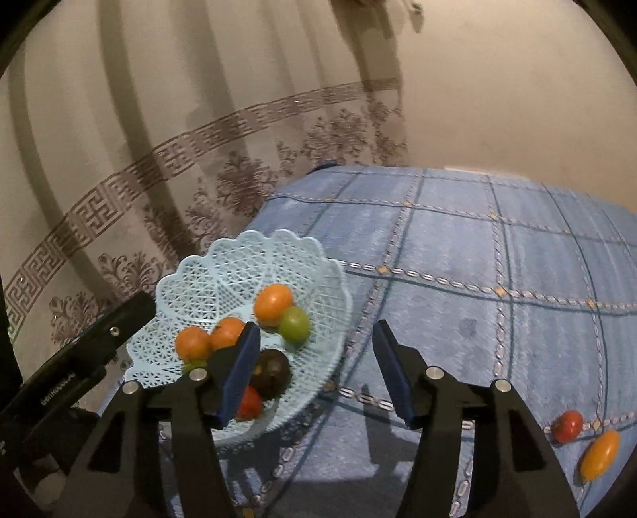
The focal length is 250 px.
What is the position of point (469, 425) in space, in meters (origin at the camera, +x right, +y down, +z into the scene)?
(0.108, 0.114, 0.119)

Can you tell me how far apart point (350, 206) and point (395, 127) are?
2.564 ft

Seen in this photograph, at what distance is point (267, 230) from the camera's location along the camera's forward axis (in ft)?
1.161

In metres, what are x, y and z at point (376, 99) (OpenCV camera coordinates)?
(0.245, -0.665, 0.810)

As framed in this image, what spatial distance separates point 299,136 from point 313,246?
0.424m

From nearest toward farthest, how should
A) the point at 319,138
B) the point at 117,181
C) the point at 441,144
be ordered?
1. the point at 117,181
2. the point at 319,138
3. the point at 441,144

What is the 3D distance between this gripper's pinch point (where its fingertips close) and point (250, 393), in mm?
72

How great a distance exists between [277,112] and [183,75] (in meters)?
0.241

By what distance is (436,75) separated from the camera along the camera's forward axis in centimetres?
66.4

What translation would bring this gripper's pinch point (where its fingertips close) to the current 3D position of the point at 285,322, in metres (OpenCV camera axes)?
(-0.027, 0.013, 0.072)

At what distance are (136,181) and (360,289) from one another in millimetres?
349

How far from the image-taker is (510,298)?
0.584 feet

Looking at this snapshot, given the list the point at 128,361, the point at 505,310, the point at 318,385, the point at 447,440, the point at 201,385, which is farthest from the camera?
the point at 128,361

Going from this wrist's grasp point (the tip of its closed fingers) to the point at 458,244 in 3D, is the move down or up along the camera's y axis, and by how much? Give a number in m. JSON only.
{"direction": "up", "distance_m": 0.058}

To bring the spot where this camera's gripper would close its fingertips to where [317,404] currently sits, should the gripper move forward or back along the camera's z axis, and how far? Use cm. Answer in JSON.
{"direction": "forward", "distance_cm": 3.5}

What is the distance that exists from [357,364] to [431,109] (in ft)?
3.358

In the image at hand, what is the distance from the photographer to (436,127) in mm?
817

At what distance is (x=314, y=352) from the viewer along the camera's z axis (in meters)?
0.182

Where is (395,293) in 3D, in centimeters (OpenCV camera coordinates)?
(7.5, 2.9, 22.2)

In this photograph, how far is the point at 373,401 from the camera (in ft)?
0.511

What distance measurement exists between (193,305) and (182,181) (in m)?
0.164

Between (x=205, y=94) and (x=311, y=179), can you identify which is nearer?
(x=205, y=94)

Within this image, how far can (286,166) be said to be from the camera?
0.552m

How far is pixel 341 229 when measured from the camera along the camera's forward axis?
1.029 feet

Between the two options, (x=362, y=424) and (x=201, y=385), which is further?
(x=362, y=424)

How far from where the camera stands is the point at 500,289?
7.45 inches

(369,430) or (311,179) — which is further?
(311,179)
